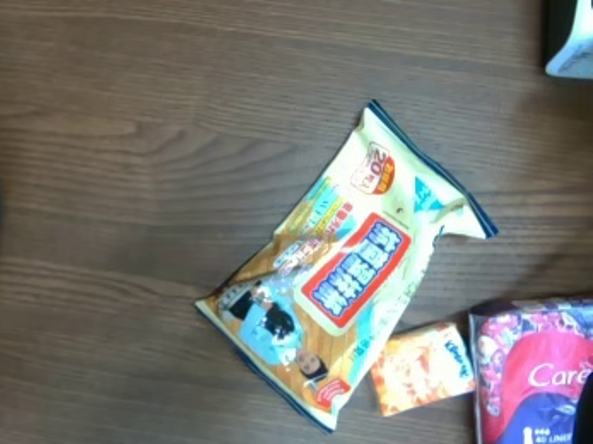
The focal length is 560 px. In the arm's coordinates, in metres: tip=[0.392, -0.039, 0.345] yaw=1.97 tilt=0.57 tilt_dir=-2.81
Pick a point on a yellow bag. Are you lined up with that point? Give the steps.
Yellow bag: pixel (308, 308)
Where the gripper would land: (255, 301)
Offset right in the picture ~ 0.039 m
Offset up in the picture ~ -0.006 m
Picture right, in the arm's axes = (cos(yaw), sin(yaw)) = (cos(1.97), sin(1.97)) = (-0.389, 0.921)
Picture up, in the arm's axes = (-sin(yaw), cos(yaw)) = (-0.921, -0.389)
Move = offset right * picture right + offset up * picture up = 0.039 * (-0.389, 0.921) + (-0.006) * (-0.921, -0.389) = (-0.010, 0.038) m
Goal = tip + move = (0.392, -0.039) + (-0.010, 0.038) = (0.382, -0.001) m
Length of the move = sqrt((-0.010)**2 + 0.038**2) = 0.039 m
Lined up (within 0.02 m)? 0.039 >= 0.02, so no
